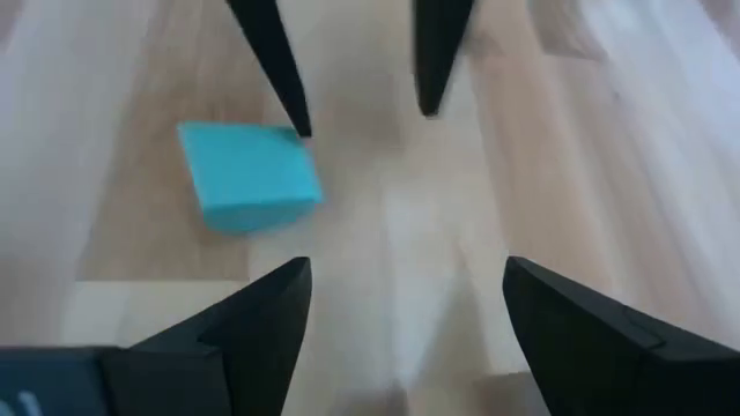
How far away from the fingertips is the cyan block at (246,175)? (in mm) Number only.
55

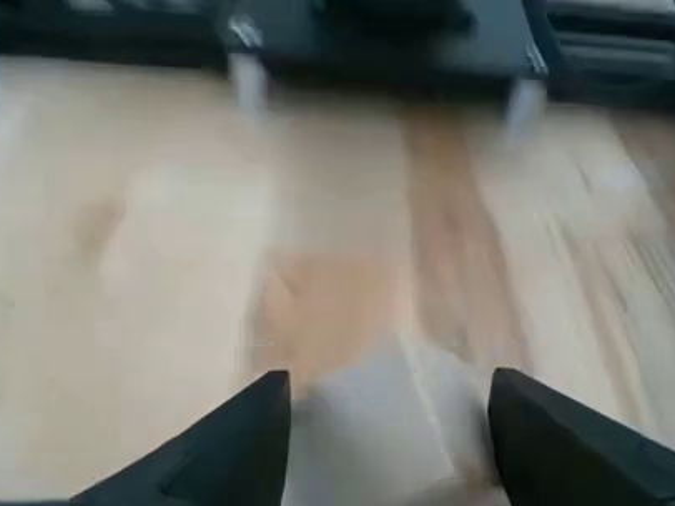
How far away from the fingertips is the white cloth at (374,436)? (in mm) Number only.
11

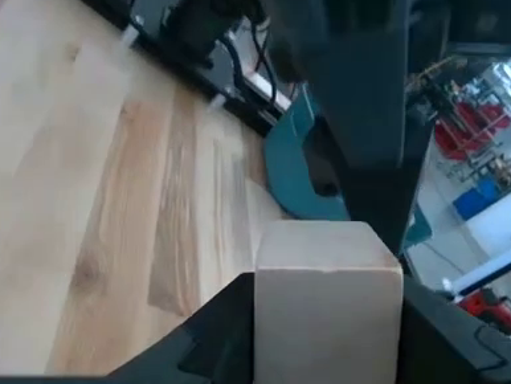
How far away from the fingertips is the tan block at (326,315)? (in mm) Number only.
24

